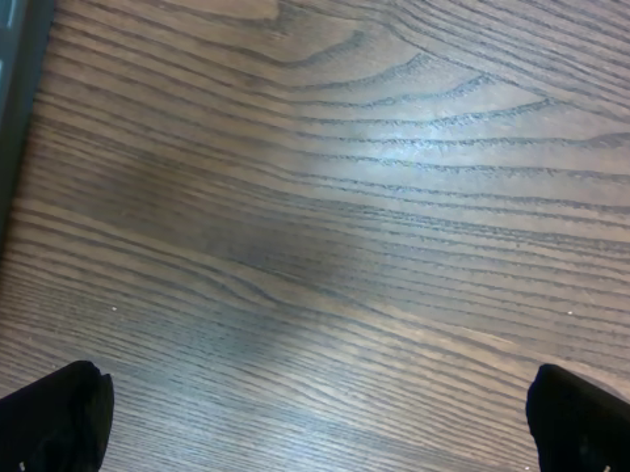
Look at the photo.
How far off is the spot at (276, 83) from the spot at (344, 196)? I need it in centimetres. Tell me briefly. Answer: About 6.2 centimeters.
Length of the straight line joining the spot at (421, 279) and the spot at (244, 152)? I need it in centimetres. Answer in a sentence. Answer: It's about 10.9 centimeters.
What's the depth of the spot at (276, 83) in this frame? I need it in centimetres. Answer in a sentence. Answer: That's 19.7 centimeters.
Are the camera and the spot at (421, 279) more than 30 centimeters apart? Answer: no
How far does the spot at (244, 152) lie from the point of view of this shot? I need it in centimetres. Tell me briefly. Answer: 20.2 centimeters, roughly.
